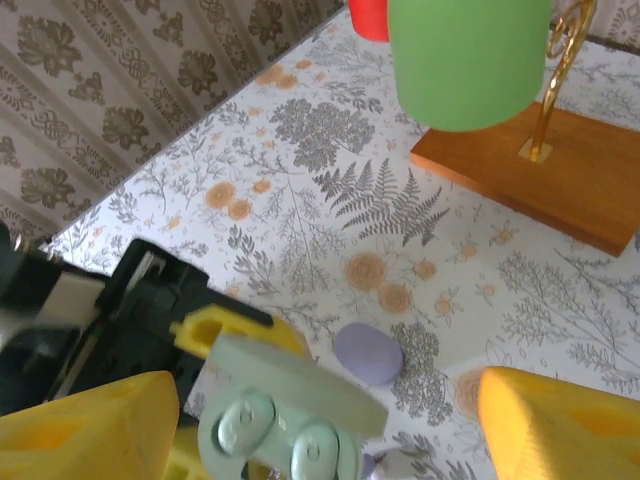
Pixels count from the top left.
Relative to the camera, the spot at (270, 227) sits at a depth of 17.4 inches.
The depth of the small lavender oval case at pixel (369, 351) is 12.5 inches.
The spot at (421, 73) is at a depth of 8.1 inches.
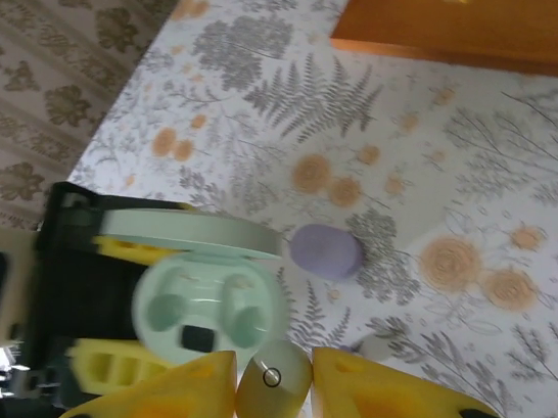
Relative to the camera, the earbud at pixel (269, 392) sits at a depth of 3.3 inches.
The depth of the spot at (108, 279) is 7.5 inches.
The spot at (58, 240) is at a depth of 6.7 inches.
